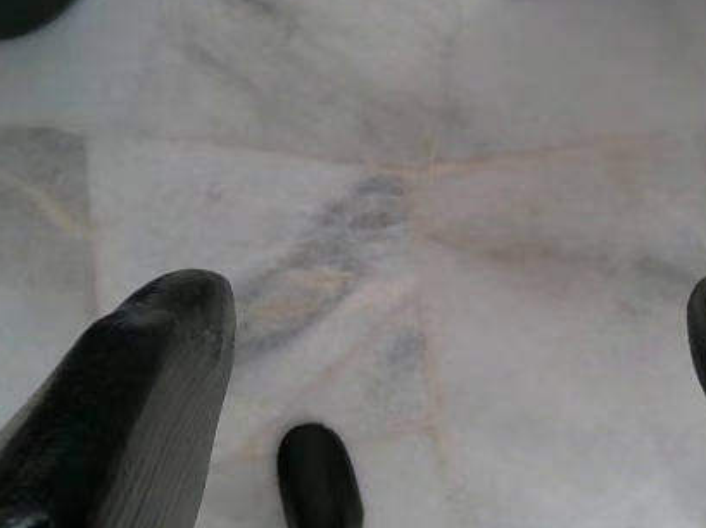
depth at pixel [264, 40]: 75 cm
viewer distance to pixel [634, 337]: 68 cm
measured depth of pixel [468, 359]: 68 cm
